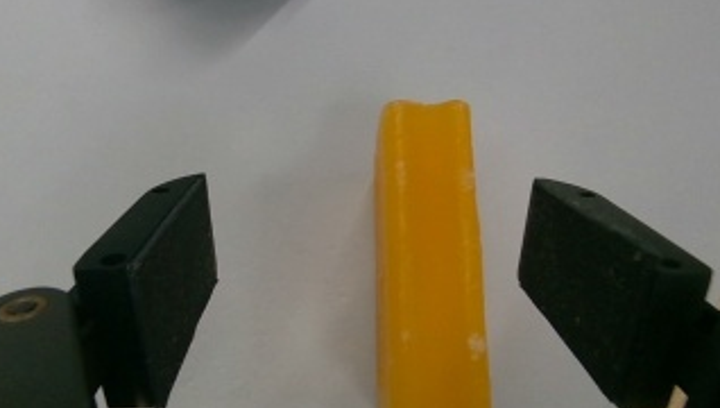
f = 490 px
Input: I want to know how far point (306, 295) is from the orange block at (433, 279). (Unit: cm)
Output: They're about 7.8 centimetres apart.
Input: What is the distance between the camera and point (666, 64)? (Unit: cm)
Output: Estimated at 25.2 centimetres.
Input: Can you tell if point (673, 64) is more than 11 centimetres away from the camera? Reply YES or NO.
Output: YES
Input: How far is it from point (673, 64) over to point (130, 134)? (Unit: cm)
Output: The distance is about 26.8 centimetres.
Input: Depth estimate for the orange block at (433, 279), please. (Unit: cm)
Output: The depth is 15.0 centimetres.
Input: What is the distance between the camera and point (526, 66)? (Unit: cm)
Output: I'd estimate 24.8 centimetres.
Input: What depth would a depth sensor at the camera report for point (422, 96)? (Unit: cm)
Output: Roughly 24.2 centimetres.
